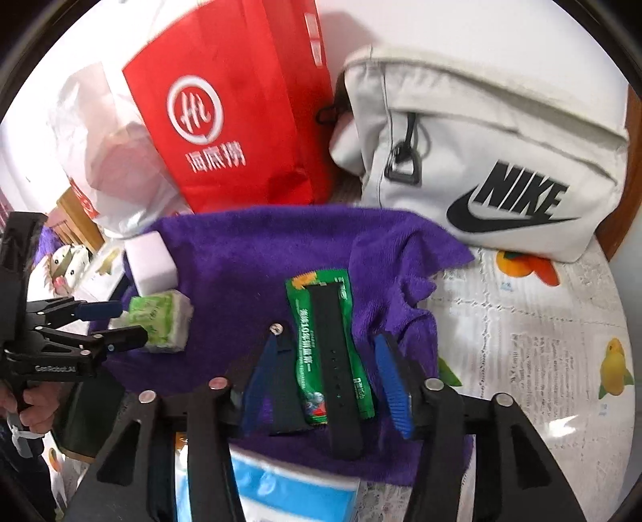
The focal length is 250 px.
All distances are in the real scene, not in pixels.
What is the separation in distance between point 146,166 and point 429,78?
388 millimetres

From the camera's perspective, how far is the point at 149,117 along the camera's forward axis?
0.688 ft

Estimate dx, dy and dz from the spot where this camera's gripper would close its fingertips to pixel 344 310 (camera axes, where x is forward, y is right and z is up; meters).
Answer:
(0.059, 0.013, 0.008)

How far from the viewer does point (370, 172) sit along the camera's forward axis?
227 mm

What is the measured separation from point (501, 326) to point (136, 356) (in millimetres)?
342

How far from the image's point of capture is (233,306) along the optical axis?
216 millimetres

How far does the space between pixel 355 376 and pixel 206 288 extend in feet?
0.569

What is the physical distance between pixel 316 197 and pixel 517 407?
259 millimetres

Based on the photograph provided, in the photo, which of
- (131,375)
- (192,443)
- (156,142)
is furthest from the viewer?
(156,142)

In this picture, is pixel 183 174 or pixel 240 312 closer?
pixel 240 312

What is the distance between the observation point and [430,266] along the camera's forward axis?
0.648 ft

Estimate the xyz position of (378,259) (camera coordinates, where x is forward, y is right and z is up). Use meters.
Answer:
(0.199, 0.042, 0.011)

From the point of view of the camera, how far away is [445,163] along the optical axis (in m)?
0.169

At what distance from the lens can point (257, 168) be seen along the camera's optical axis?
9.54 inches

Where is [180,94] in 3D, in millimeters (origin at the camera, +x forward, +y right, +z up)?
(179, -157, 193)

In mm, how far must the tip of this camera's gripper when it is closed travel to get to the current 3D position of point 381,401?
60

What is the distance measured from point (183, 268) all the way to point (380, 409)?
256 mm

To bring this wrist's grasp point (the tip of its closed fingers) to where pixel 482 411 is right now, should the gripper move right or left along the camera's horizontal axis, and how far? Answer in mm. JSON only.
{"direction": "right", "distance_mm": 53}

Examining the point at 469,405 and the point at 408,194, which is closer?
the point at 469,405

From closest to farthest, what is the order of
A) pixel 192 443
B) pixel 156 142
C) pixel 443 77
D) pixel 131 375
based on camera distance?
pixel 192 443, pixel 443 77, pixel 131 375, pixel 156 142

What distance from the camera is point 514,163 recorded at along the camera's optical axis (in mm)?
140

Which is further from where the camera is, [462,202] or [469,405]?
[462,202]

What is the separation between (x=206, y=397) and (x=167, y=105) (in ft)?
1.000

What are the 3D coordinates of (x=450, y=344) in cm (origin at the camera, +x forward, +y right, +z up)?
(16.7, 9.5, -5.5)

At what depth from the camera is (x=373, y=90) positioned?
166 mm

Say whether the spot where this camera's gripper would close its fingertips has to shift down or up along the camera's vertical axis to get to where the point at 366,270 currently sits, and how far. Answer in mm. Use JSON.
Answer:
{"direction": "up", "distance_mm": 39}

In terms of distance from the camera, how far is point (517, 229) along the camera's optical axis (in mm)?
173
